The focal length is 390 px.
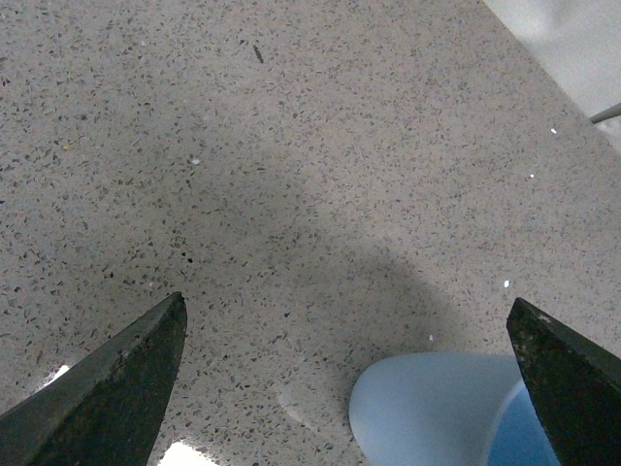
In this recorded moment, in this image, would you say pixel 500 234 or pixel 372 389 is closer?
pixel 372 389

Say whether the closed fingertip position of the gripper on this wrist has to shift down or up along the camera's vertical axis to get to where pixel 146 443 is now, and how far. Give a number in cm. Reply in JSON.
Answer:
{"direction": "down", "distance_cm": 2.6}

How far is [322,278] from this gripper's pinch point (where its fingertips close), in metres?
0.108

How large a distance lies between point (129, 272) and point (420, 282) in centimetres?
16.1

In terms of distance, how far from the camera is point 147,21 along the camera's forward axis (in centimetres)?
20.0

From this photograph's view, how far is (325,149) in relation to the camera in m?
0.225

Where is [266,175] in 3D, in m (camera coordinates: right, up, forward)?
(-0.023, 0.034, 0.209)

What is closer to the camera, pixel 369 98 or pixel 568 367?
pixel 568 367

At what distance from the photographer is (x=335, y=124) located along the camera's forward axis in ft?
0.758

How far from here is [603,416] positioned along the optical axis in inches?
2.88

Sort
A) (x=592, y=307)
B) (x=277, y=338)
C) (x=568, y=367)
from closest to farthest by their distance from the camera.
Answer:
1. (x=568, y=367)
2. (x=277, y=338)
3. (x=592, y=307)

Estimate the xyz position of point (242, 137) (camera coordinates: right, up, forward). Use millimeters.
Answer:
(-36, 55, 208)

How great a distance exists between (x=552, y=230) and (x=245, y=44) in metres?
0.252

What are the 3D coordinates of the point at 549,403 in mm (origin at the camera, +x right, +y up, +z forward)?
(54, -37, 87)

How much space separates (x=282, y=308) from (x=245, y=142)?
9.0cm

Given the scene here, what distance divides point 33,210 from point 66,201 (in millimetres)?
13

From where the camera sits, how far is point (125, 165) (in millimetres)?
183

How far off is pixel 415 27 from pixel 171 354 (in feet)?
0.902

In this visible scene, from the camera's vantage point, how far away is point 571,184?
30.6 centimetres

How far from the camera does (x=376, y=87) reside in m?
0.248

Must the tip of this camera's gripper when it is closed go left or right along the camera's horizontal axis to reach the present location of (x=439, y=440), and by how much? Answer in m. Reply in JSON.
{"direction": "right", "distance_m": 0.031}

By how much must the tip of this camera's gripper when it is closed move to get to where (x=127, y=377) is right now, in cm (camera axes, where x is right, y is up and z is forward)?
(-4.5, -0.8, -2.8)

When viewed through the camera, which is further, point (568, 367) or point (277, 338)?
point (277, 338)

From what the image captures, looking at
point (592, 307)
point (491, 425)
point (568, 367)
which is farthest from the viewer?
point (592, 307)

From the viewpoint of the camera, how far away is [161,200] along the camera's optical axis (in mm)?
186

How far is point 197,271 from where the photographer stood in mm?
186

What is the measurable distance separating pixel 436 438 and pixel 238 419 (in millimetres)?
96
